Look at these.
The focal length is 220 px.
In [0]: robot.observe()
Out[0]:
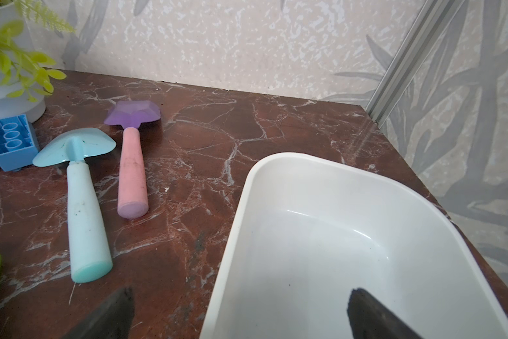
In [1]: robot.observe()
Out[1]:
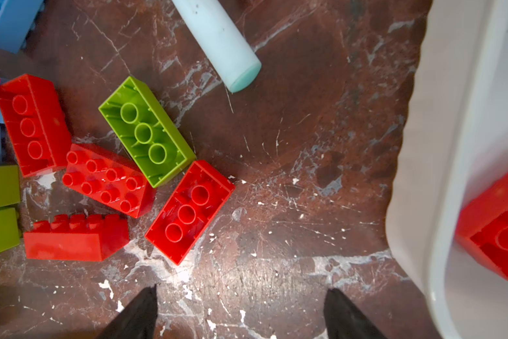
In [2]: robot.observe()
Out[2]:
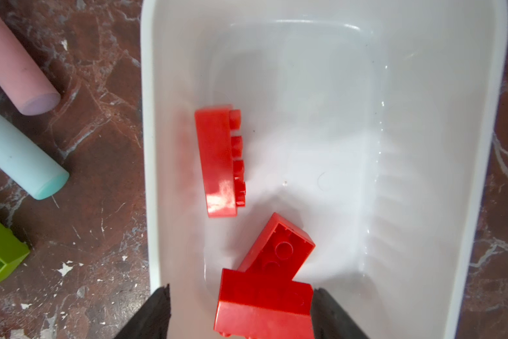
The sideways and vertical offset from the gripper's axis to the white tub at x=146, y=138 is four centimetres left and five centimetres up.
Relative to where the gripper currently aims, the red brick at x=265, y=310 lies two centimetres right and three centimetres down.
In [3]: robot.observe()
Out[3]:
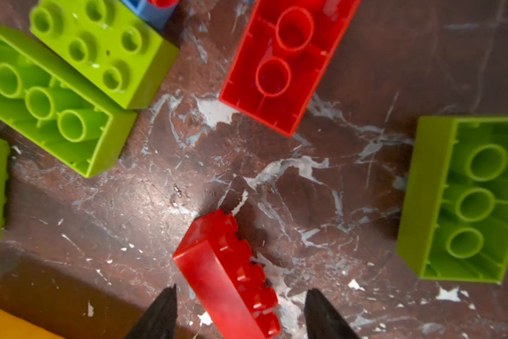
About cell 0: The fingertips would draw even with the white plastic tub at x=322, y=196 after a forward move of twelve centimetres.
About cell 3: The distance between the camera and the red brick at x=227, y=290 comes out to ten centimetres.
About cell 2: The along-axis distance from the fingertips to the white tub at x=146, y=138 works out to four centimetres.
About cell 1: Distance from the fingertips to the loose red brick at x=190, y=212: seven centimetres.
